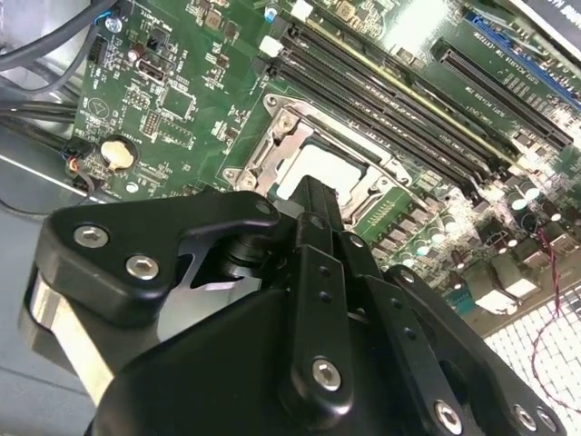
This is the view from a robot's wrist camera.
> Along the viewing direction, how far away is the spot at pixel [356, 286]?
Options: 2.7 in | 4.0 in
4.0 in
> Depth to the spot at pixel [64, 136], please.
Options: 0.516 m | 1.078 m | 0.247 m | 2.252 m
0.247 m
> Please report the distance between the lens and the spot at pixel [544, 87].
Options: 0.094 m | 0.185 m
0.185 m
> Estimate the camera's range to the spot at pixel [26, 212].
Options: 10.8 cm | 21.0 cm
21.0 cm
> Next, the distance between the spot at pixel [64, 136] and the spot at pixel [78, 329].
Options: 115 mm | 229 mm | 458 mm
229 mm
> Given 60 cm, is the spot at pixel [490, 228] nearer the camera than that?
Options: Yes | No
Yes
